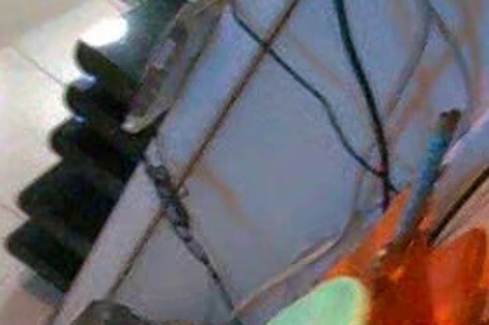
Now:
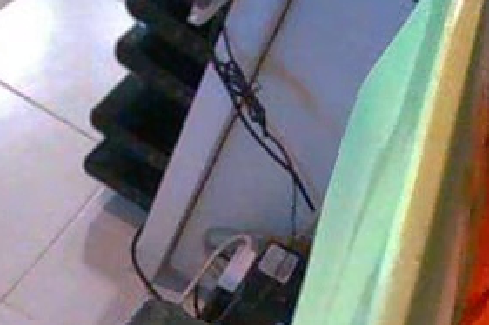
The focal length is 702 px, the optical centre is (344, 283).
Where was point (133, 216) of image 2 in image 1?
[49, 297]
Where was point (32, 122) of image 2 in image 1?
out of view
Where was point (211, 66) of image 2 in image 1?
[142, 167]
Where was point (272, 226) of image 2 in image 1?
[190, 319]
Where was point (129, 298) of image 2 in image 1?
out of view
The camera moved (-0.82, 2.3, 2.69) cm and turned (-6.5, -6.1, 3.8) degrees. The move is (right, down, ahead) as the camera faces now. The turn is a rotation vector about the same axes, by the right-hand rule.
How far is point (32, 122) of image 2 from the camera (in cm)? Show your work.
Same point in image 1: out of view, so can't triangulate
Estimated depth ≈ 97.2 cm
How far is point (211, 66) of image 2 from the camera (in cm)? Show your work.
Same point in image 1: (142, 167)
Lens distortion: small
With the camera's turn undone = (142, 167) rotated by (6.5, 6.1, -3.8) degrees = (207, 99)
Disparity in y = 99 − 66 = 33 px
Pixels from centre = 99 − 283 = -184 px
Depth = (focal length × move down − pixels from centre × move ahead) / disparity = (702 × 2.3 − (-184) × 2.69) / 33 = (1614.6 − (-494.96)) / 33 = 2109.56 / 33 = 63.9 cm
